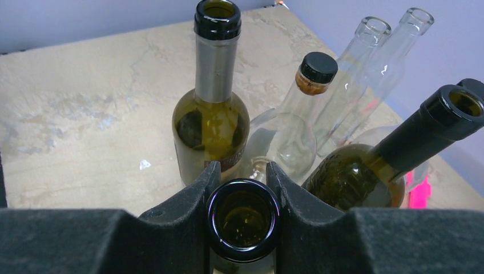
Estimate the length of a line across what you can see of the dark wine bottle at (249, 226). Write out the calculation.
Actual size ≈ 2.8 cm
Opposite edges: (207, 226), (279, 226)
Apparent size = 279 − 207 = 72 px
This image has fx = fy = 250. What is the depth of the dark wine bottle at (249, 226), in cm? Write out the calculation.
Depth = focal length × actual size / apparent size = 250 × 2.8 / 72 = 9.7 cm
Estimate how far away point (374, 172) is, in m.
0.19
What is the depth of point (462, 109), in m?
0.14
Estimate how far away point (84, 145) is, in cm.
39.5
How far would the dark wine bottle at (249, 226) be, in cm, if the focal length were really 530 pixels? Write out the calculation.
Depth = focal length × actual size / apparent size = 530 × 2.8 / 72 = 20.6 cm
